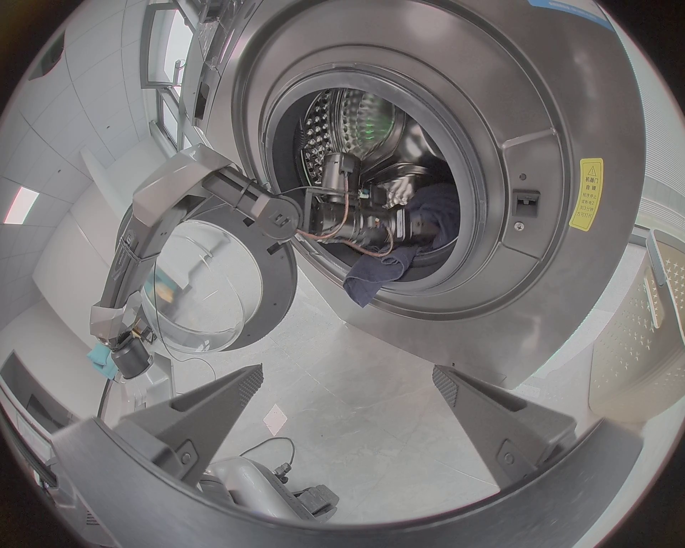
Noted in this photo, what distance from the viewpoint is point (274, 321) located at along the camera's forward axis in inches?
18.14

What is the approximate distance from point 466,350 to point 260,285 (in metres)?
0.449

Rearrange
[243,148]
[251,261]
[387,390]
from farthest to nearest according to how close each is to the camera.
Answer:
[387,390] > [251,261] > [243,148]

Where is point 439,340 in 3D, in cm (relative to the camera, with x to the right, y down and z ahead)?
(19.0, 13.3, 33.1)

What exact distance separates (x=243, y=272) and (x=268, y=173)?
0.208 metres

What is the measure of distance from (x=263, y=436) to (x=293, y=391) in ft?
0.654

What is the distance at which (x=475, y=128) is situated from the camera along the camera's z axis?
0.089 metres

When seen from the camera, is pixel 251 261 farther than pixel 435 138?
Yes

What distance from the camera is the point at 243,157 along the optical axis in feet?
0.916

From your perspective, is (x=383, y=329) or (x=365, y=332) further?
(x=365, y=332)

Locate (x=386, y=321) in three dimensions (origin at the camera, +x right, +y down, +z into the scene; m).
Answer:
(0.103, 0.113, 0.426)

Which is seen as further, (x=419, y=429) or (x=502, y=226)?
(x=419, y=429)

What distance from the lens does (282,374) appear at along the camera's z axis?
0.647m

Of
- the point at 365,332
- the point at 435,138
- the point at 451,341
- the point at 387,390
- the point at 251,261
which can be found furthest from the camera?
the point at 365,332

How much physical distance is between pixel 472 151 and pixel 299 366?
743 millimetres

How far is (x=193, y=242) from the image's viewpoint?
302mm

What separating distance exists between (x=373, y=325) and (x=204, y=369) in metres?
1.004

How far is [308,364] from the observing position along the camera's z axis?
63.0 centimetres

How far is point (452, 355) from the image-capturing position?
34.6 centimetres

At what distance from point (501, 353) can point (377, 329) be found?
0.334 metres

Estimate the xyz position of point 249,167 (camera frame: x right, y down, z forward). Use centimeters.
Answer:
(-17.6, -19.9, 29.6)

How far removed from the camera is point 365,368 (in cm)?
53.5

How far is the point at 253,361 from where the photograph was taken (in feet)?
2.497
